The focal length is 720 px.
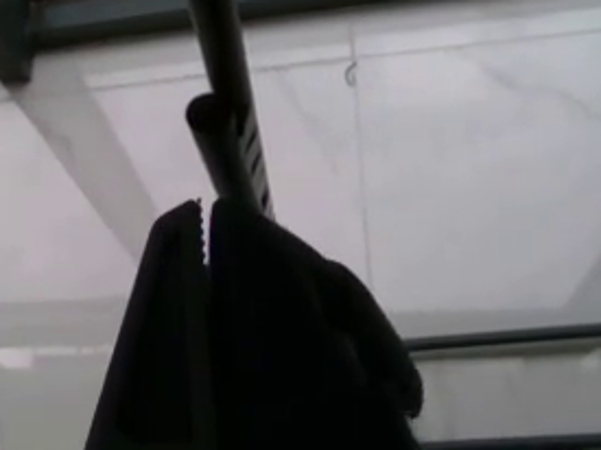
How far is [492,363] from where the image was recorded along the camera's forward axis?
3.160 ft

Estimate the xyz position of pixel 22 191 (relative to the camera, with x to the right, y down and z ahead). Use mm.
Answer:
(-436, -55, 1057)

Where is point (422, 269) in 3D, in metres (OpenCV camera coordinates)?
(0.155, 0.060, 1.004)

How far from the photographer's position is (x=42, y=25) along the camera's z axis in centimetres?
110.6

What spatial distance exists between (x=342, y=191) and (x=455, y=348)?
0.260 meters

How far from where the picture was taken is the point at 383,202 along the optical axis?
3.399 feet

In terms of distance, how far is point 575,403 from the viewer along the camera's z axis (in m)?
0.944

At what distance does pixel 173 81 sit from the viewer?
111.1 cm

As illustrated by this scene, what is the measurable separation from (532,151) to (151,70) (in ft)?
1.858

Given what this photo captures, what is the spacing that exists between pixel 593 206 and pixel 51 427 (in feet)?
2.569

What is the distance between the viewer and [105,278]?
1.011 meters

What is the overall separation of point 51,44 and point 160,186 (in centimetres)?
33.0

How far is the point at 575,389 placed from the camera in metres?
0.949

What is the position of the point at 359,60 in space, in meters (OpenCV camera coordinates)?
(0.080, -0.246, 1.104)

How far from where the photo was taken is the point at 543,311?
3.214ft

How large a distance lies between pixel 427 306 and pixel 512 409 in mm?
159

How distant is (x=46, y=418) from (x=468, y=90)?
756 millimetres

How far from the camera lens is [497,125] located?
41.80 inches
